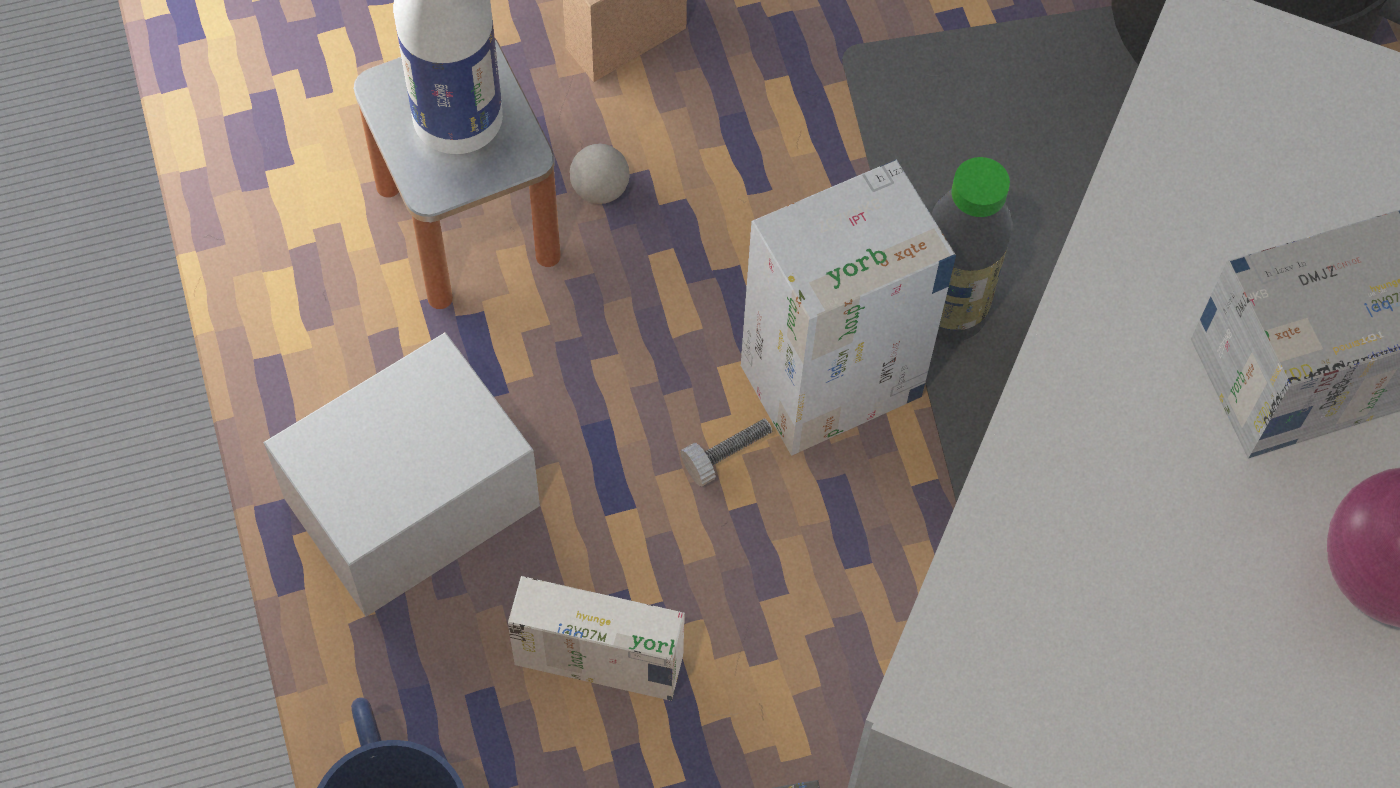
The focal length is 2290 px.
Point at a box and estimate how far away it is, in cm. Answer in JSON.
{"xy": [405, 473], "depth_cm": 122.7}
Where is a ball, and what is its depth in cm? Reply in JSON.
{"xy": [599, 173], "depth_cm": 136.3}
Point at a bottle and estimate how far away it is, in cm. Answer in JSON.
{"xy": [974, 244], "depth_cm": 125.5}
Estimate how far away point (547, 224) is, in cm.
132.8
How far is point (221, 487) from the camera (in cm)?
205.0
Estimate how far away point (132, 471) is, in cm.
205.5
